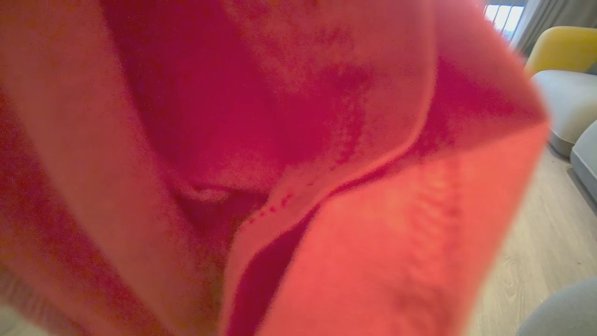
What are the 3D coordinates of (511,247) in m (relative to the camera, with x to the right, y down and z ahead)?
(0.719, 0.265, 0.760)

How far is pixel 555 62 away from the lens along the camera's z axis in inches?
75.51

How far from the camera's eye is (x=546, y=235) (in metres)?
0.801

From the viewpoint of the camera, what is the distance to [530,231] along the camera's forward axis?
0.820 meters

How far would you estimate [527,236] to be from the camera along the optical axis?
31.52 inches

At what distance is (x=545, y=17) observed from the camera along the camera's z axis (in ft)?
7.784

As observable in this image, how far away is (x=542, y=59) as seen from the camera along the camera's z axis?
1996 mm

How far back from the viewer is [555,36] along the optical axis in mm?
1875

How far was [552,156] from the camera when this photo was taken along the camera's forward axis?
1.302m

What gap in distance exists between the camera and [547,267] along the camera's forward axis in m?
0.691
